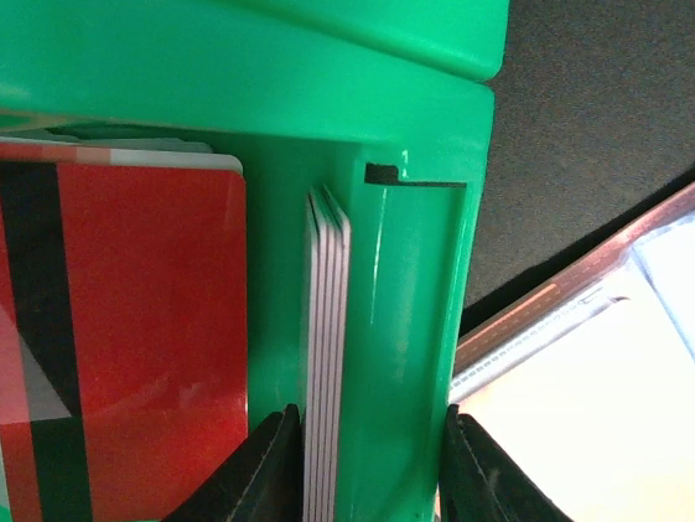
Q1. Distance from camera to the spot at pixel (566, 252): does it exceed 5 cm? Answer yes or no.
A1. Yes.

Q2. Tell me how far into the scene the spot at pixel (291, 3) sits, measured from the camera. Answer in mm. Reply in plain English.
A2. The depth of the spot at pixel (291, 3) is 64 mm.

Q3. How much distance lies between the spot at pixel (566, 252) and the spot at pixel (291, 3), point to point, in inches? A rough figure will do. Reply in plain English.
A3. Measured in 3D, the distance from the spot at pixel (566, 252) to the spot at pixel (291, 3) is 3 in.

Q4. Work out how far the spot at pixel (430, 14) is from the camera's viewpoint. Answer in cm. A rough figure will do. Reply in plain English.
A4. The spot at pixel (430, 14) is at a depth of 7 cm.

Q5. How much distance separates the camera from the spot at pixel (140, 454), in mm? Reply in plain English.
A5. From where the picture was taken, the spot at pixel (140, 454) is about 107 mm away.

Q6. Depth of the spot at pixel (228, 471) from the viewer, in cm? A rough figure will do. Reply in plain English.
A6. The spot at pixel (228, 471) has a depth from the camera of 7 cm.

